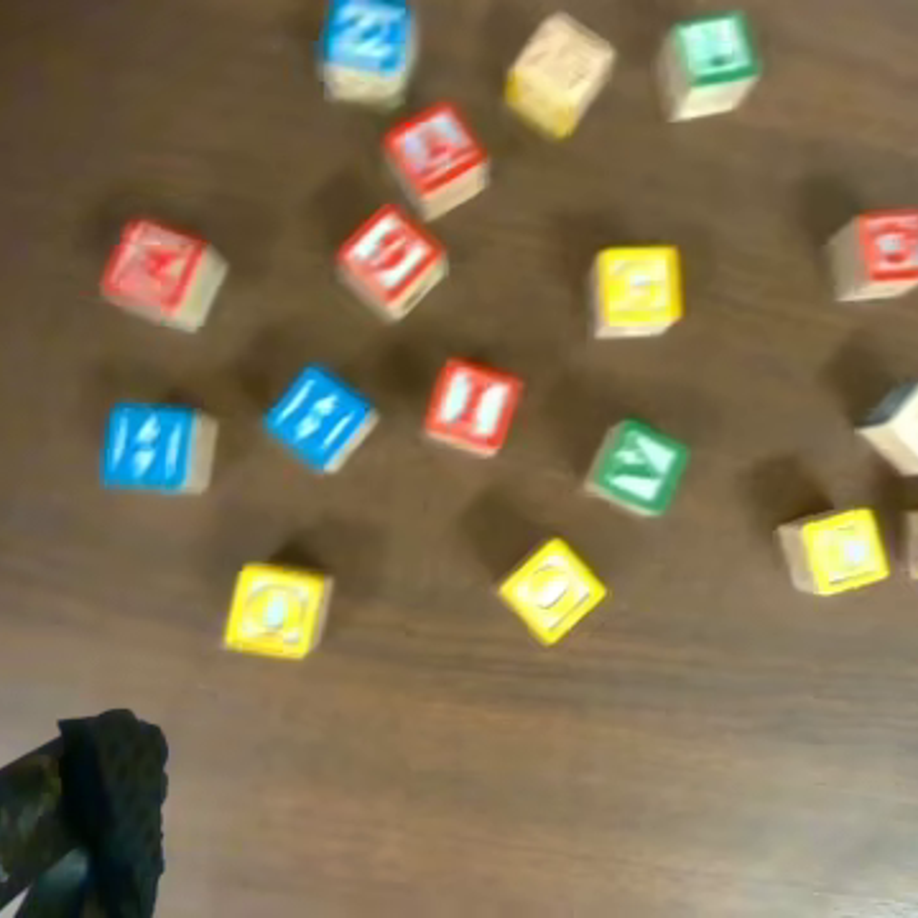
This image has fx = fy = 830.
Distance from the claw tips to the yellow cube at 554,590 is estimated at 0.230m.
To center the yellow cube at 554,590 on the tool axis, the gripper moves 0.005m left and 0.116m down.
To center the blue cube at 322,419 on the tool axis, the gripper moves 0.095m left and 0.054m down.
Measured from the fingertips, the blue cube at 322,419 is 0.249m away.
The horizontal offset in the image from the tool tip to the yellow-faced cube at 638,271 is 0.029m right.
